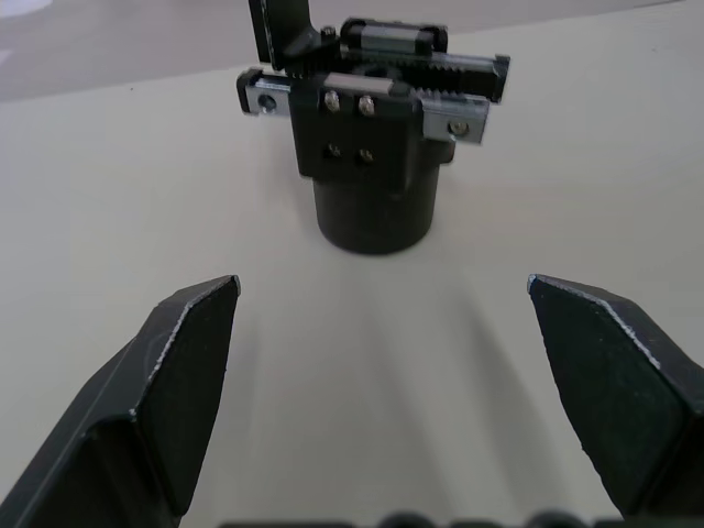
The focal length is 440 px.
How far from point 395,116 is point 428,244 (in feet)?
0.218

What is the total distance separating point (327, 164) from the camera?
0.138m

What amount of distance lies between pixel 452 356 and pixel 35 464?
11.0 centimetres

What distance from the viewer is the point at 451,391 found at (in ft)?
0.423

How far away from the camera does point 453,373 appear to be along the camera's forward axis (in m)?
0.133

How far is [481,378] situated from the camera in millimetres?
131

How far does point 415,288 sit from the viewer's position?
15.7 centimetres

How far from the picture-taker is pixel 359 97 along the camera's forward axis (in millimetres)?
119

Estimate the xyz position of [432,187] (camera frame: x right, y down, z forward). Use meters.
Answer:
(0.031, -0.028, 0.159)

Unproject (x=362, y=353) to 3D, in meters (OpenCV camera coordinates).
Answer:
(0.004, 0.029, 0.139)

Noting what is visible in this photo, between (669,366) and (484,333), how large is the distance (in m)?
0.081

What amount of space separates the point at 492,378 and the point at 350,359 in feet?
0.145

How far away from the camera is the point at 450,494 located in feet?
0.358

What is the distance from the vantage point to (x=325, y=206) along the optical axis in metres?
0.164

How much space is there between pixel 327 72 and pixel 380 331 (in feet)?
0.285

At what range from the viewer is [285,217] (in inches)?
7.46

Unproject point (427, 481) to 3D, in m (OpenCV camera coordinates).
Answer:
(0.020, 0.057, 0.112)

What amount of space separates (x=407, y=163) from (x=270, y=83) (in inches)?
1.95

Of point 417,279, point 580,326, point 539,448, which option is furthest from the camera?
point 417,279

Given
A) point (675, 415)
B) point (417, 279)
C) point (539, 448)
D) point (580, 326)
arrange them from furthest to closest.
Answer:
point (417, 279) → point (539, 448) → point (580, 326) → point (675, 415)

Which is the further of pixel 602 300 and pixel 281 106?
pixel 281 106
